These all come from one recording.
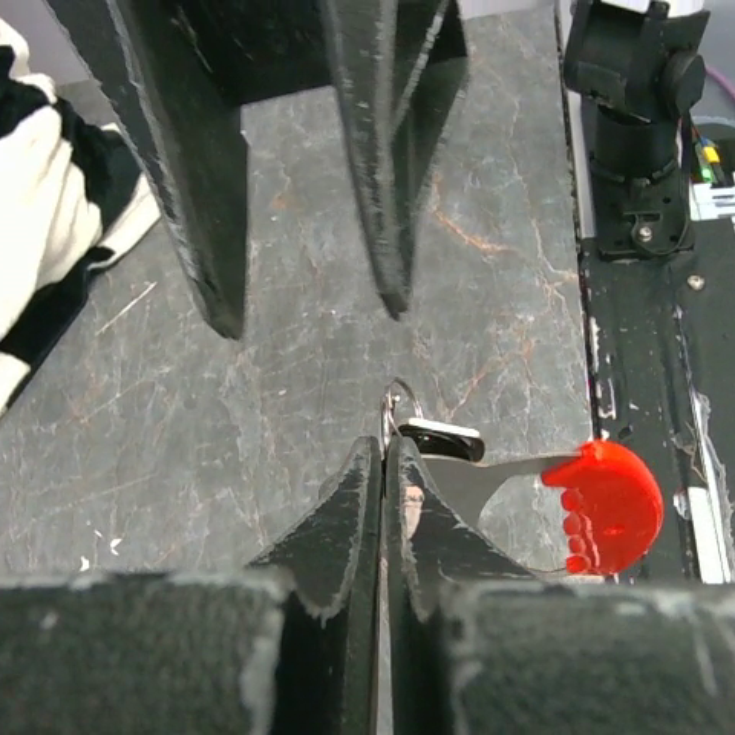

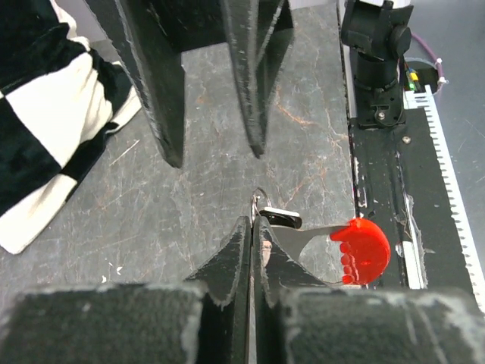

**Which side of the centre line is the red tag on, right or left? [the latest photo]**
right

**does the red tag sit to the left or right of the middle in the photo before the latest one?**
right

